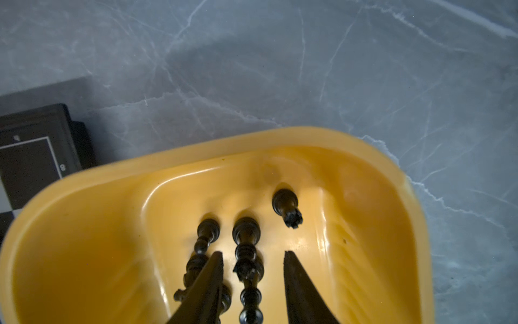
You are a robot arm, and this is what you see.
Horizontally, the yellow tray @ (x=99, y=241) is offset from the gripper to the left.
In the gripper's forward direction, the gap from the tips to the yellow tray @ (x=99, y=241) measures 11 mm.
